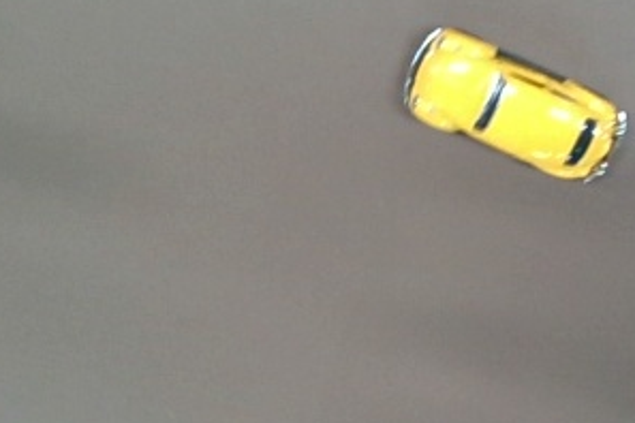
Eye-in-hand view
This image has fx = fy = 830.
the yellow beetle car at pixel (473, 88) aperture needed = 0.05 meters
